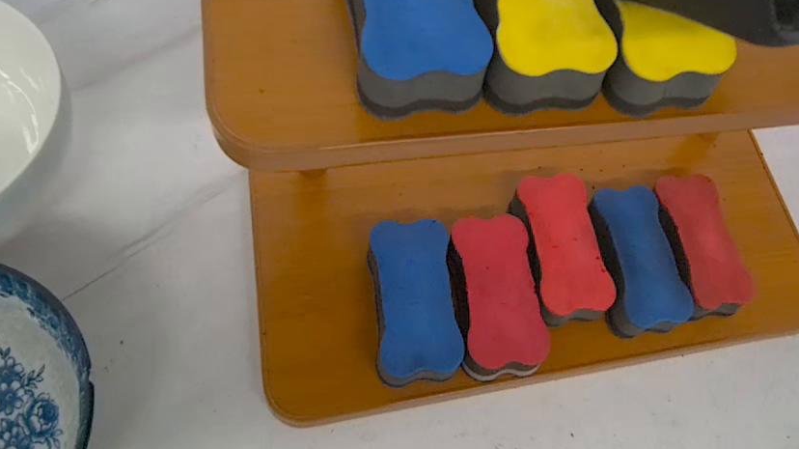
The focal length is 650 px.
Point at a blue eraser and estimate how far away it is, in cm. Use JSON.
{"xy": [419, 334], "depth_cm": 27.9}
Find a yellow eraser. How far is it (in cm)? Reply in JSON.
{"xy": [554, 32], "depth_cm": 19.0}
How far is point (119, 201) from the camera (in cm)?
31.2
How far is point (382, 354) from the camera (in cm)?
27.3
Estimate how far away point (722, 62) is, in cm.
19.9
